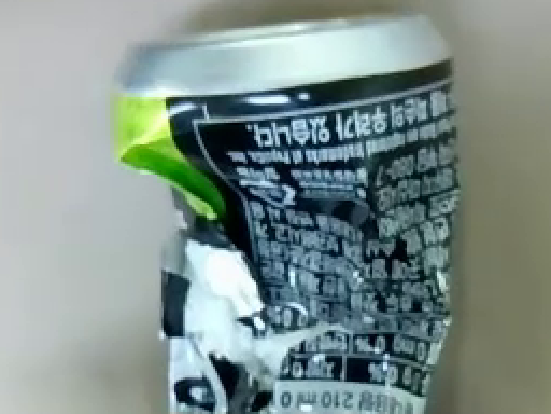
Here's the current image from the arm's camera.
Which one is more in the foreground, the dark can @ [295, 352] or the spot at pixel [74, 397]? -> the dark can @ [295, 352]
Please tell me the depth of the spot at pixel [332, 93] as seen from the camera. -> 101 millimetres
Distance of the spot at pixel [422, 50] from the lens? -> 105 millimetres
